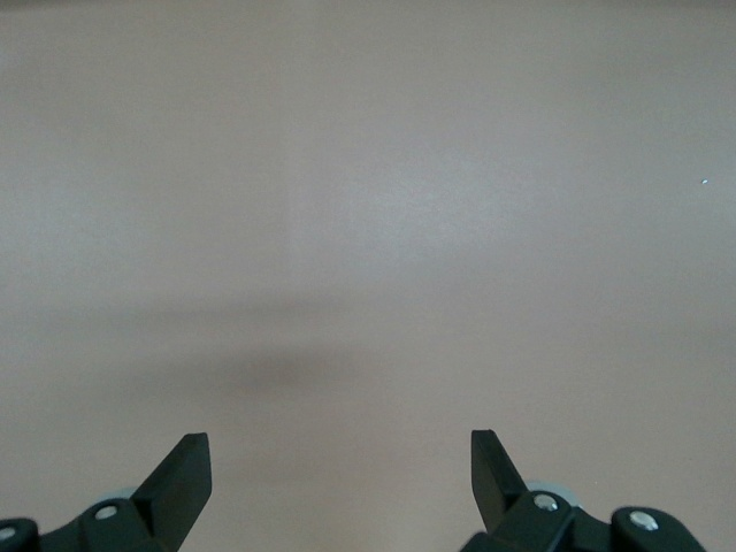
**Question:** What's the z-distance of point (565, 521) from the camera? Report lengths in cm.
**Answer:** Maybe 10 centimeters.

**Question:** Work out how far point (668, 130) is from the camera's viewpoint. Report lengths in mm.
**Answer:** 607 millimeters, roughly.

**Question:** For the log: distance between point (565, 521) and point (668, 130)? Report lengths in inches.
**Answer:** Around 27 inches, point to point.

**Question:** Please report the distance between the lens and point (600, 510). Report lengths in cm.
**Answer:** 65 centimeters or so.

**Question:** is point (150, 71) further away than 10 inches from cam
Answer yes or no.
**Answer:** yes

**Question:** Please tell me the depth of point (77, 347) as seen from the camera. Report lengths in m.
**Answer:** It's 0.60 meters away.

